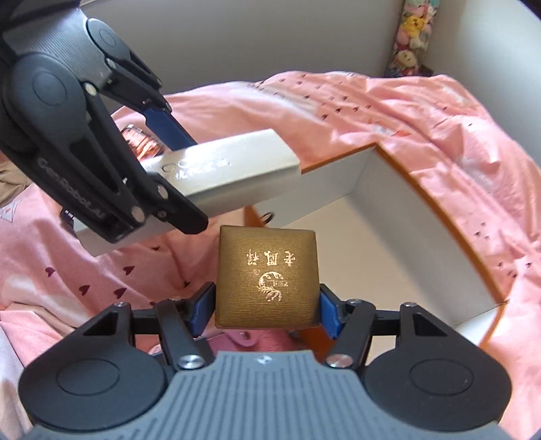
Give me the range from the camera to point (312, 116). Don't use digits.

forty-three centimetres

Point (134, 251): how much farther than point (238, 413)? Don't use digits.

twenty-two centimetres

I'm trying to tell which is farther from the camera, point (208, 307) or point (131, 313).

point (208, 307)

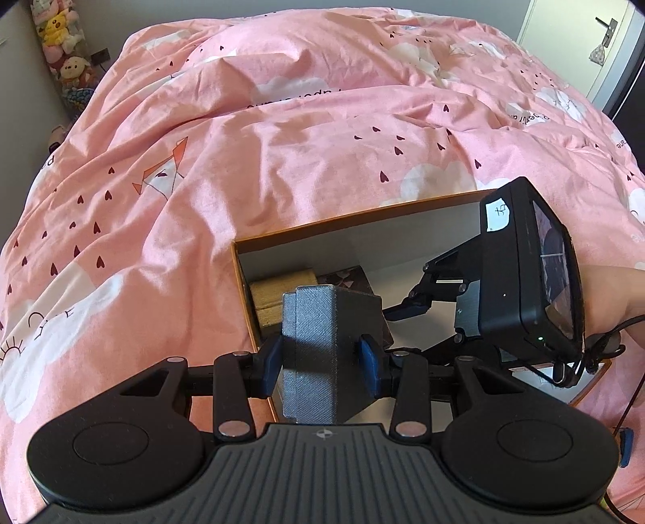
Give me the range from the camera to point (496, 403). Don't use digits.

six centimetres

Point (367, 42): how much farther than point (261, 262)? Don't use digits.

twenty-two centimetres

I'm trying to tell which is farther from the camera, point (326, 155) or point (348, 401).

point (326, 155)

